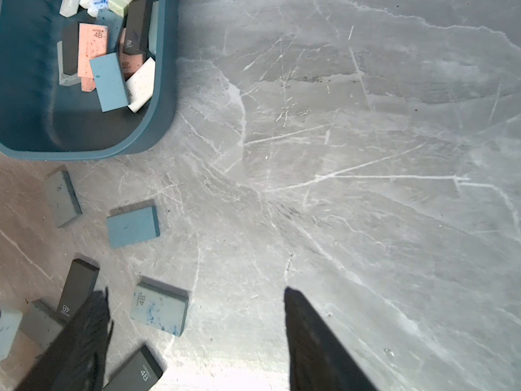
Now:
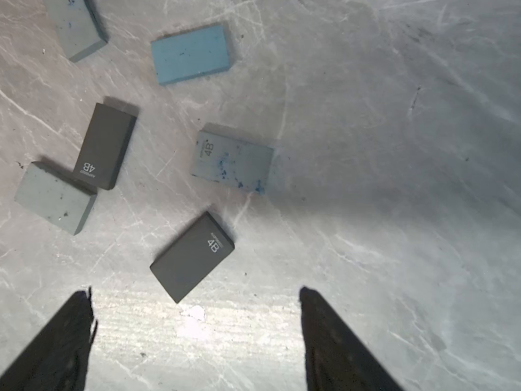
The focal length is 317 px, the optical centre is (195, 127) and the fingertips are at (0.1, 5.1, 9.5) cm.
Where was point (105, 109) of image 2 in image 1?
[78, 265]
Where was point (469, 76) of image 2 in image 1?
[328, 247]
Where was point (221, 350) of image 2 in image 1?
out of view
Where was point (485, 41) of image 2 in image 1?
[338, 219]
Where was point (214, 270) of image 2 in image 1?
out of view
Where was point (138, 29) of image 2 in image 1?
[102, 204]
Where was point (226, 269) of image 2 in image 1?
out of view
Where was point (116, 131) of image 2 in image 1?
[83, 282]
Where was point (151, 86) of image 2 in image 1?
[109, 246]
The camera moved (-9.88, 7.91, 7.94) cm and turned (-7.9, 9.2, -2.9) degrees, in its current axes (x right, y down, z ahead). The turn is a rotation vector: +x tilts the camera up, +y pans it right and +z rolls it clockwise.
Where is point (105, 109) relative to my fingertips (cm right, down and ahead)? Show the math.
Same point in image 1: (78, 265)
Lens distortion: small, but non-square pixels can throw off triangulation
Estimated depth ≈ 19.2 cm
Right of the camera = (x - centre x) · depth / focal length = (105 - 195) · 19.2 / 317 = -5.5 cm
Down from the camera = (y - centre y) · depth / focal length = (109 - 127) · 19.2 / 317 = -1.1 cm
From the fingertips = (right, down, depth) - fingertips = (-5.5, -1.1, 19.2) - (0.1, 5.1, 9.5) = (-5.6, -6.2, 9.7) cm
Is that point where the fingertips would close? no
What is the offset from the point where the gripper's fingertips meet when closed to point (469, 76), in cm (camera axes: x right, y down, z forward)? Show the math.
Same point in image 1: (328, 247)
Lens distortion: small
With the camera's turn undone = (328, 247) rotated by (7.9, -9.2, 2.9) degrees = (263, 199)
Disparity in x = 263 - 469 = -206 px
Pixels from centre = 263 - 195 = 68 px
Depth = (focal length · move right - pixels from centre · move ahead) / disparity = (317 · (-9.88) - 68 · 7.94) / (-206) = (-3131.96 - 539.92) / (-206) = -3671.88 / (-206) = 17.8 cm
Right of the camera ≈ 15.4 cm
Down from the camera ≈ -2.7 cm
From the fingertips = (right, down, depth) - fingertips = (15.4, -2.7, 17.8) - (0.1, 5.1, 9.5) = (15.3, -7.8, 8.3) cm
Is that point where the fingertips would close? no
